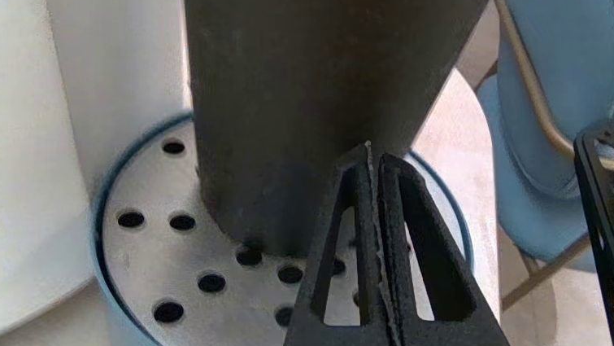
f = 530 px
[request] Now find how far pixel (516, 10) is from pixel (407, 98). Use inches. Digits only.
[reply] 31
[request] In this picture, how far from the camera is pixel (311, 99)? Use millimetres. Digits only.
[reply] 125
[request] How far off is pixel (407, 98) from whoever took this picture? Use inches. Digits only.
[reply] 5
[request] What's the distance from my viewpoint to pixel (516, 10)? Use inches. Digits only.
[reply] 32
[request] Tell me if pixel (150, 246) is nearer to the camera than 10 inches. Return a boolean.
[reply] True
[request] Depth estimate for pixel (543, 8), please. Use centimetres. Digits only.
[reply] 70
